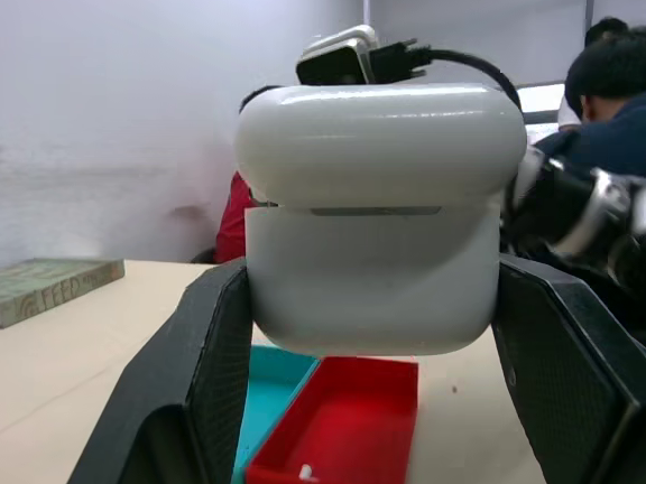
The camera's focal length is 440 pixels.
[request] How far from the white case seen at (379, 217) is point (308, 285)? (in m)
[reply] 0.019
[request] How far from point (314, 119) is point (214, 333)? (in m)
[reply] 0.039
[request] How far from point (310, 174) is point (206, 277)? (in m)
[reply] 0.034
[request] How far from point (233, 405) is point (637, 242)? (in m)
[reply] 0.314
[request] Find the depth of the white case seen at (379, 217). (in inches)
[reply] 3.4
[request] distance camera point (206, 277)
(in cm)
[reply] 9.3
